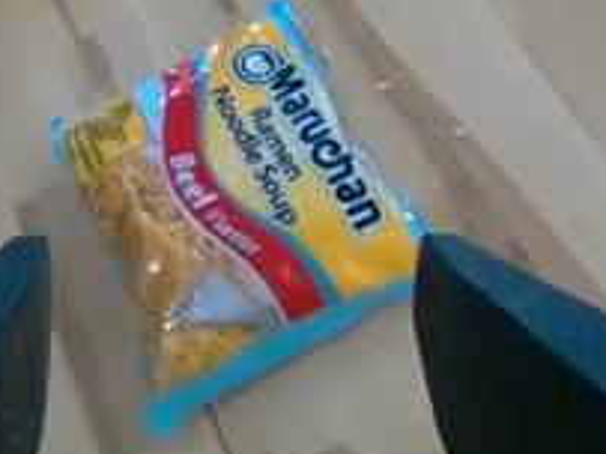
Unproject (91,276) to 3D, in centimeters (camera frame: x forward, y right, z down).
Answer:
(40.0, -8.9, 2.0)

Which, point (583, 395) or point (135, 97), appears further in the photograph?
point (135, 97)

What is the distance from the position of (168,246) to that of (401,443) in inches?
4.15

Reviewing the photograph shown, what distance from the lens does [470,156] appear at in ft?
1.261

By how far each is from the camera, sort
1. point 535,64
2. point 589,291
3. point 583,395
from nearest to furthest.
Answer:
point 583,395
point 589,291
point 535,64

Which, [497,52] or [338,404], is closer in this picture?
[338,404]

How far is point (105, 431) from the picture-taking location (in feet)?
1.230

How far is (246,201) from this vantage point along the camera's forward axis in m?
0.355

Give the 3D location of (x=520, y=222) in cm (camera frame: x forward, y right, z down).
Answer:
(37.1, 7.8, -0.3)

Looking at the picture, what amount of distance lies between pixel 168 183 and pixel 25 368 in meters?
0.277

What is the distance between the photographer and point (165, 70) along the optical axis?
1.287 feet

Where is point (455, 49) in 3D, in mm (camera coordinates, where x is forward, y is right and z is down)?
(403, 61, -73)

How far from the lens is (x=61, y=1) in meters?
0.457

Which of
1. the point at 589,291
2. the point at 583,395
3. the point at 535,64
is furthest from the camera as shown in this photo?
the point at 535,64

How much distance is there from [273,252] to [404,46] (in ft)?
0.383

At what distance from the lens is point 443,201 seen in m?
0.380

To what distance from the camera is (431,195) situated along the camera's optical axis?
0.382 m

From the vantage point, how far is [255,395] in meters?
0.368

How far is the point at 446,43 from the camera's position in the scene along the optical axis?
1.326 ft

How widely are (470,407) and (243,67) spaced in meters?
0.302

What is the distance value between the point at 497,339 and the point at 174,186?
27.8 centimetres

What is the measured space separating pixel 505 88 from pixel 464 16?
0.125 ft

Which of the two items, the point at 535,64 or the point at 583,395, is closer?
the point at 583,395
